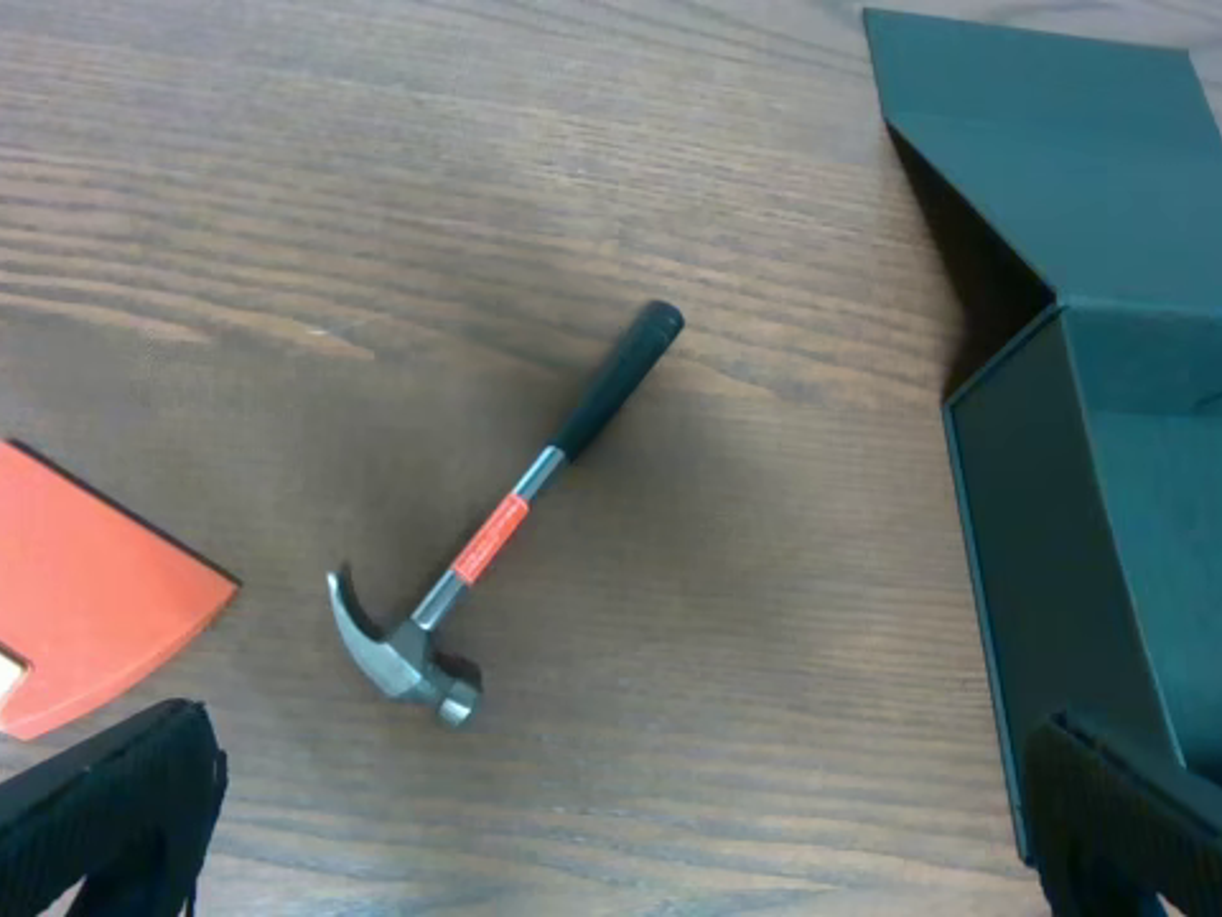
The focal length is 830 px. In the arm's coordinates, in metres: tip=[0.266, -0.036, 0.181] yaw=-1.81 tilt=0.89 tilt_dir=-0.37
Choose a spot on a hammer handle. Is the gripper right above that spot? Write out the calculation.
Hammer handle: pixel (660, 322)
Spot straight below the gripper: (520, 803)
Offset right in the image ≈ 0.045 m
Offset up in the image ≈ 0.183 m
Image right, in the arm's axes = (cos(yaw), sin(yaw)) = (cos(-1.81), sin(-1.81)) = (-0.237, -0.972)
Image up, in the arm's axes = (-sin(yaw), cos(yaw)) = (0.972, -0.237)
Move = offset right × image right + offset up × image up = 0.045 × (-0.237, -0.972) + 0.183 × (0.972, -0.237) = (0.167, -0.087) m
New position = tip + move = (0.266, -0.036) + (0.167, -0.087) = (0.433, -0.123) m
Length of the move = √(0.167² + (-0.087)²) = 0.188 m
Lined up (within 0.02 m)? 0.188 ≥ 0.02, so no
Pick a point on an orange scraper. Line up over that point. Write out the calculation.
Orange scraper: pixel (49, 599)
Spot straight below the gripper: (520, 803)
Offset right in the image ≈ -0.152 m
Offset up in the image ≈ 0.055 m
Image right, in the arm's axes = (cos(yaw), sin(yaw)) = (cos(-1.81), sin(-1.81)) = (-0.237, -0.972)
Image up, in the arm's axes = (-sin(yaw), cos(yaw)) = (0.972, -0.237)
Move = offset right × image right + offset up × image up = -0.152 × (-0.237, -0.972) + 0.055 × (0.972, -0.237) = (0.089, 0.135) m
New position = tip + move = (0.266, -0.036) + (0.089, 0.135) = (0.355, 0.099) m
Length of the move = √(0.089² + 0.135²) = 0.162 m
Already lined up (within 0.02 m)? 0.162 ≥ 0.02, so no
